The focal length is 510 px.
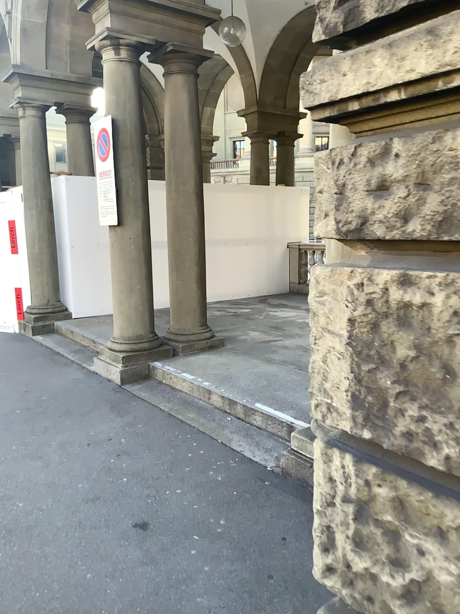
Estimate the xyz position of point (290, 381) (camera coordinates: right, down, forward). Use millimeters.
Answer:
(508, 676, 4250)

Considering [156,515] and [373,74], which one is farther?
[156,515]

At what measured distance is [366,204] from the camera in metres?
1.26

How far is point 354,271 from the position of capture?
1314 millimetres

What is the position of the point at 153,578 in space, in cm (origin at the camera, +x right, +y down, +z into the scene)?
(-33, 120, 220)

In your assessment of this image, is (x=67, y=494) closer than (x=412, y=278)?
No

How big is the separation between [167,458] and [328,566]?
200 cm

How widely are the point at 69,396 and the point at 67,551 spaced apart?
94.6 inches

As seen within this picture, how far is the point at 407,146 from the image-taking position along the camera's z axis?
1.15 m

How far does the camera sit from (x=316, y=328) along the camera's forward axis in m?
1.41

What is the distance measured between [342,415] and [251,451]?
85.0 inches

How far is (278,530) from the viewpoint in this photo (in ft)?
8.29

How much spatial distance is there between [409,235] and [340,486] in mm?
729

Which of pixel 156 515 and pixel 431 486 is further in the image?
pixel 156 515

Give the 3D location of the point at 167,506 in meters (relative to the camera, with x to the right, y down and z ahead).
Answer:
(-0.33, 1.12, 2.77)

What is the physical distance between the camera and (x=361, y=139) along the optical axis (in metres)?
1.29

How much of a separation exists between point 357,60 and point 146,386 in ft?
13.5

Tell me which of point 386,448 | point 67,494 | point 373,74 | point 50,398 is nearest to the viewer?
point 373,74

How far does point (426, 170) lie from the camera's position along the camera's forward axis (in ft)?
3.65

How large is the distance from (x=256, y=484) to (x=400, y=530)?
1.80m

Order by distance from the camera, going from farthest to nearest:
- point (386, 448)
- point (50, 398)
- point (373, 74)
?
point (50, 398) → point (386, 448) → point (373, 74)

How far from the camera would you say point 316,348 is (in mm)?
1426

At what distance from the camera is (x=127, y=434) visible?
3.77 m
